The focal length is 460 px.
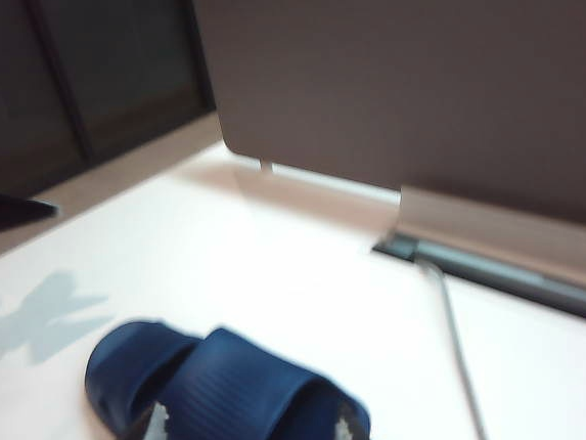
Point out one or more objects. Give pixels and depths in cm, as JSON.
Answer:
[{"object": "slippers", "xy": [259, 394], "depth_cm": 34.8}]

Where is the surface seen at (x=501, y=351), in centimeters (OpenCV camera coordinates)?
(21.9, 13.8, 48.7)

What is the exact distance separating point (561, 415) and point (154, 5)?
11.204ft

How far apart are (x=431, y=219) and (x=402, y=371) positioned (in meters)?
0.27

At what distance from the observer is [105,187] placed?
2.83 meters

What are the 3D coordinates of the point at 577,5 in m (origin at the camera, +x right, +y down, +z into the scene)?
(0.286, -0.215, 0.470)

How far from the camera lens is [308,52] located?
71.4cm

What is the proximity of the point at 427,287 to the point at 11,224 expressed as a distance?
1.508 feet

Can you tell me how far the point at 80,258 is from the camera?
73.4cm

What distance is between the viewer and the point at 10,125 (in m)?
2.69

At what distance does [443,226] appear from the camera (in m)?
0.67

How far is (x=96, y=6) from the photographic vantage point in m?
2.89

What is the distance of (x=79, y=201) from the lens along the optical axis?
8.925 feet

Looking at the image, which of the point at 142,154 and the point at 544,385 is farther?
the point at 142,154

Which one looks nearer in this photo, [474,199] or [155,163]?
[474,199]

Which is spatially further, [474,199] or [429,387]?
[474,199]

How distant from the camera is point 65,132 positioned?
2954 millimetres

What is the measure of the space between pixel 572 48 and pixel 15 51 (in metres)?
2.90
